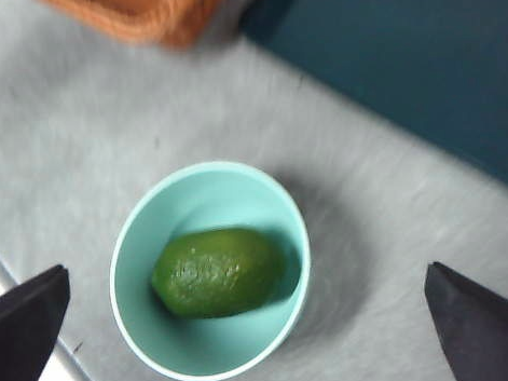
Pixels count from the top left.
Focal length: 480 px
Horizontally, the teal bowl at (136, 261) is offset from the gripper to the left.
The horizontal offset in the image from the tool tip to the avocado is 1.6 cm left.
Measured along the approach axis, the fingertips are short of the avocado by 12.4 cm.
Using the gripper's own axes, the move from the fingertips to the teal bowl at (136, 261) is 6.7 cm left, 9.0 cm down and 14.9 cm forward.
